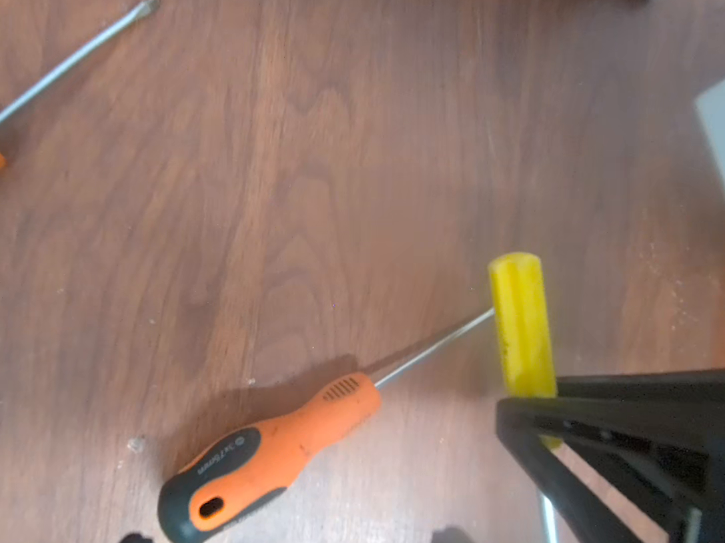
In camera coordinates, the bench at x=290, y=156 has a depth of 0.173 m.
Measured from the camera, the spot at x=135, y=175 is 0.151 m away.
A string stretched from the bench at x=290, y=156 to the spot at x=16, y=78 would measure 0.097 m.
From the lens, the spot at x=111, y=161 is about 0.149 m away.
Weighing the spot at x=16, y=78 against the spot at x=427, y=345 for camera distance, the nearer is the spot at x=16, y=78.
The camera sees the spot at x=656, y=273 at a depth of 0.239 m.
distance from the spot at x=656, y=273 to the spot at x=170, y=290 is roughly 0.225 m
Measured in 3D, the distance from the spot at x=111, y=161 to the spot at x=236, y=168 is 0.044 m.
